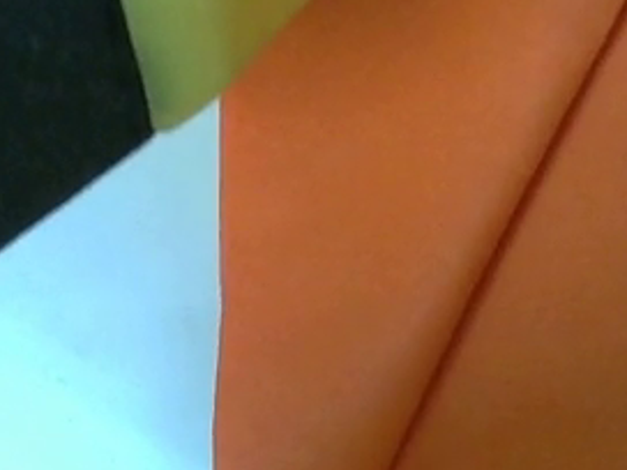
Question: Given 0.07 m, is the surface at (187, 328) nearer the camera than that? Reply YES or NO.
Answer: NO

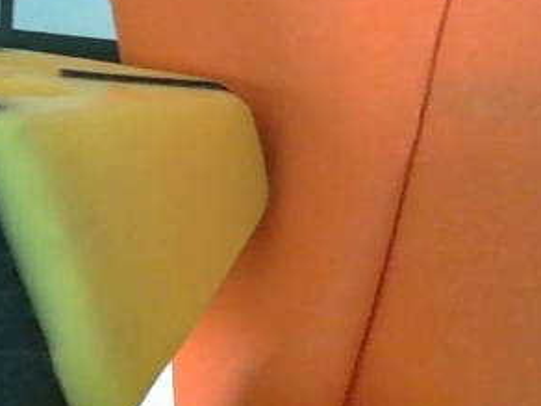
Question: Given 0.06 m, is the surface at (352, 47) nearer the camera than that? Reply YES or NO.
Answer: NO

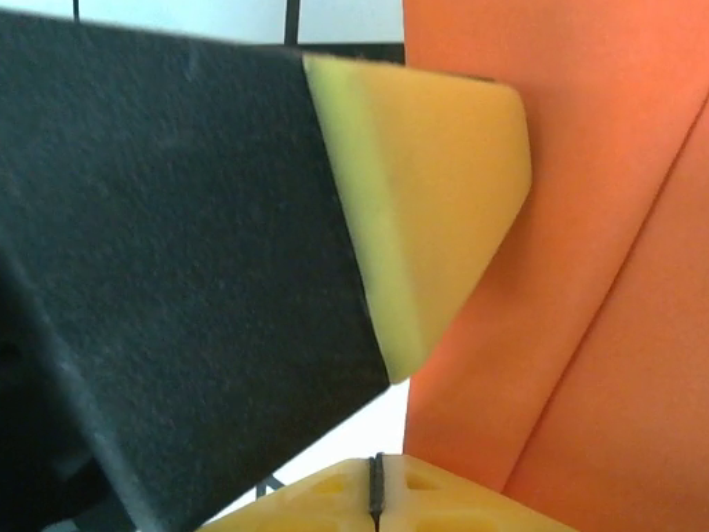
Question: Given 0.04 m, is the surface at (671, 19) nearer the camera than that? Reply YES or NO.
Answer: NO

